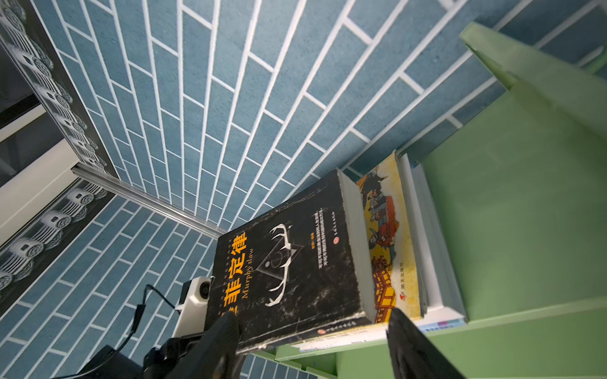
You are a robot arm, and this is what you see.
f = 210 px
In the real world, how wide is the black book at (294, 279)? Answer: About 141 mm across.
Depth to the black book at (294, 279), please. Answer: About 216 mm from the camera.
